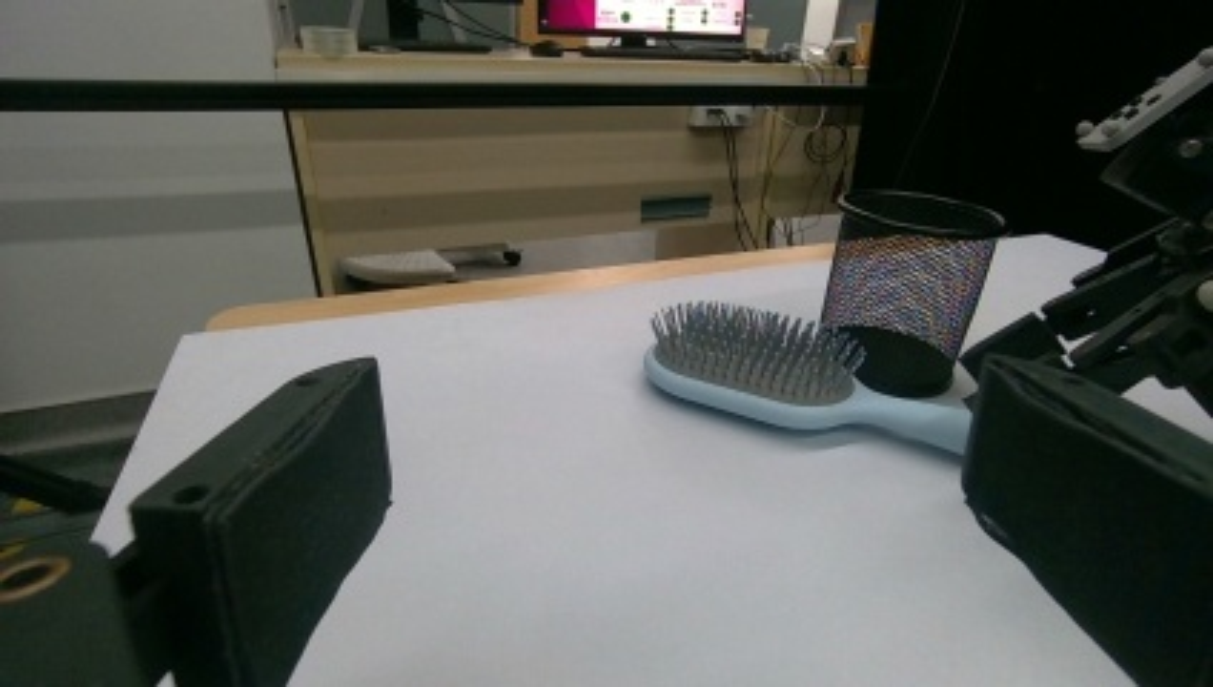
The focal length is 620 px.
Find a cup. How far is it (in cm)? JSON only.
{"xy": [916, 244], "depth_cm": 31.3}
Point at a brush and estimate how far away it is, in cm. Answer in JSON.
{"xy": [765, 364], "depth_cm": 33.0}
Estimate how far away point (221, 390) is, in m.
0.33
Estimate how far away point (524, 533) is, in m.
0.24
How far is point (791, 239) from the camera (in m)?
1.86
